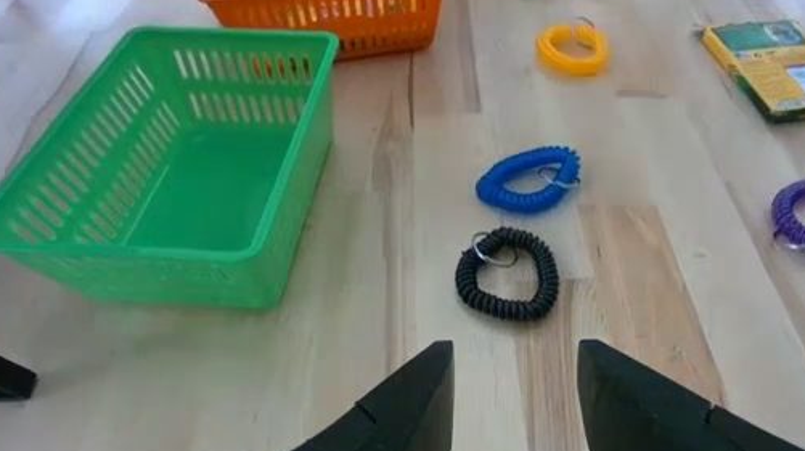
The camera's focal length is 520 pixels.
[request] does the gripper need to shift left to line up with the green tray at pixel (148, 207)
Return a boolean.
[reply] True
[request] Along the gripper's forward direction, how far do the fingertips have left to the green tray? Tell me briefly.
[reply] 6.6 in or so.
